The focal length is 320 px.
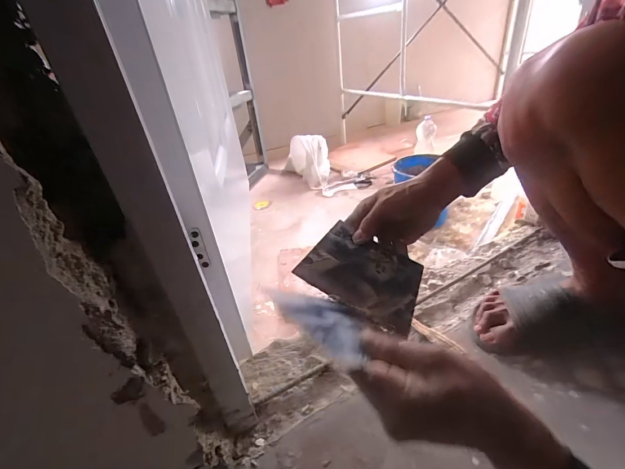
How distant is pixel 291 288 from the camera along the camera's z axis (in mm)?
1093

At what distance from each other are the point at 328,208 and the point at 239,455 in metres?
1.246

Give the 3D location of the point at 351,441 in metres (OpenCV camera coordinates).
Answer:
(0.053, 0.279, 0.427)

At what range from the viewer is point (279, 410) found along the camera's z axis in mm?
480

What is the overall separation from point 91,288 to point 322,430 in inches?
14.07

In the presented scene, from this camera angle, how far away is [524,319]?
49.6cm

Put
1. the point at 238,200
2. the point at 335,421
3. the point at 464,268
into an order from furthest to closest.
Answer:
the point at 238,200
the point at 464,268
the point at 335,421

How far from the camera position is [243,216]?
1569mm

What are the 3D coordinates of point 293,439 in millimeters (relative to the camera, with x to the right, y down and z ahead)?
(-26, 283, 436)

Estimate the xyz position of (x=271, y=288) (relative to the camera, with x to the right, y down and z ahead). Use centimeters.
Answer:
(-14.4, 19.0, 112.2)

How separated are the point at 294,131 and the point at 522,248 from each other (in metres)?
2.173

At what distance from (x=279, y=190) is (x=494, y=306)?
141.1cm

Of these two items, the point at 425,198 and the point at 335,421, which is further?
the point at 335,421

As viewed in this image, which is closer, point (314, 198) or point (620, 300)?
point (620, 300)

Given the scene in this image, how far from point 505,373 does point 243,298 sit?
97.6 centimetres

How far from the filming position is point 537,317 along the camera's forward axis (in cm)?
49.3

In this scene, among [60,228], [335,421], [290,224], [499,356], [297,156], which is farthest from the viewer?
[297,156]

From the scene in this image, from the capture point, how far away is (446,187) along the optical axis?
407mm

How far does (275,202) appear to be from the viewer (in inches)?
66.60

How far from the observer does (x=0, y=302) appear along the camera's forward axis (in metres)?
0.434

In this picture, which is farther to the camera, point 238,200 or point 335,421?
point 238,200

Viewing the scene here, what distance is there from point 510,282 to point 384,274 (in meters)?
0.399

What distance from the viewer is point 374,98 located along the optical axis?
227.8cm
